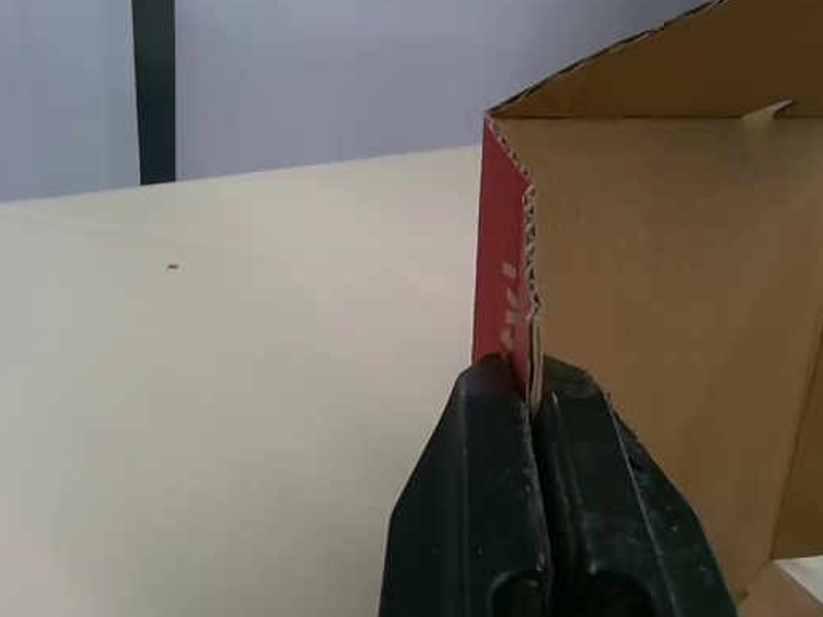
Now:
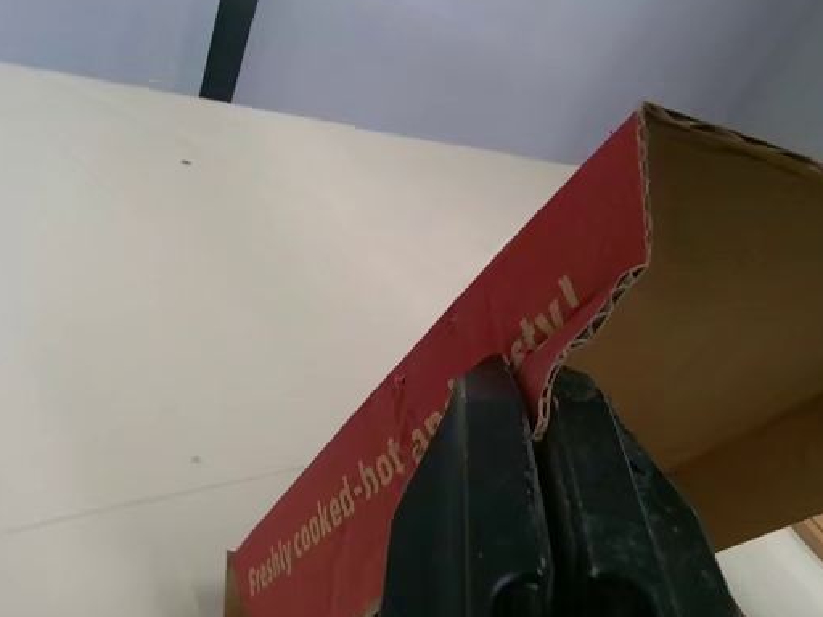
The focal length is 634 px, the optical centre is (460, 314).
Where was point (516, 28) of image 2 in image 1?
[444, 18]
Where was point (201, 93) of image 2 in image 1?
[144, 181]
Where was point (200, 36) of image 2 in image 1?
[125, 122]
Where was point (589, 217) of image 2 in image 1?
on the gripper
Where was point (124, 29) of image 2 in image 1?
[43, 139]
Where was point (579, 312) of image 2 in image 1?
on the gripper
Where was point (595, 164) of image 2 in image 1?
on the gripper
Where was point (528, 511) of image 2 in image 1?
on the gripper
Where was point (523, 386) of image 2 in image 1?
on the gripper
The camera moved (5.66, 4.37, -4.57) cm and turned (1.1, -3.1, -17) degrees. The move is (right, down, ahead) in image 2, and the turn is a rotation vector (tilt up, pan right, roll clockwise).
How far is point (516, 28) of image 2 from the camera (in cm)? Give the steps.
Match in image 1: (444, 18)
Lens distortion: small
Without the rotation = (444, 18) rotated by (-1.1, 3.1, 17) degrees = (563, 45)
Shift in x = 563 - 516 = 47 px
Pixels from centre = 563 - 460 = 103 px
Depth = (focal length × move right - pixels from centre × move ahead) / shift = (634 × 5.66 - 103 × (-4.57)) / 47 = (3588.44 - (-470.71)) / 47 = 4059.15 / 47 = 86.4 cm
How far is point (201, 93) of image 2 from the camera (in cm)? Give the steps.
Match in image 1: (144, 181)
Lens distortion: small
Without the rotation = (144, 181) rotated by (-1.1, 3.1, 17) degrees = (236, 117)
Shift in x = 236 - 201 = 35 px
Pixels from centre = 236 - 460 = -224 px
Depth = (focal length × move right - pixels from centre × move ahead) / shift = (634 × 5.66 - (-224) × (-4.57)) / 35 = (3588.44 - 1023.68) / 35 = 2564.76 / 35 = 73.3 cm
